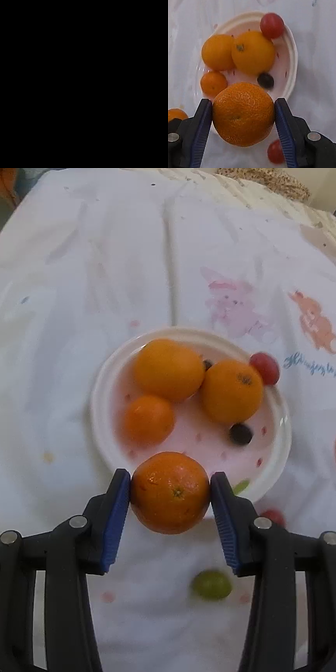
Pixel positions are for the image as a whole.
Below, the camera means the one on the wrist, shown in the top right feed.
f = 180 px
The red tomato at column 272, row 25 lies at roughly 223mm from the camera.
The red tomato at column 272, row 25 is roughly 32mm across.
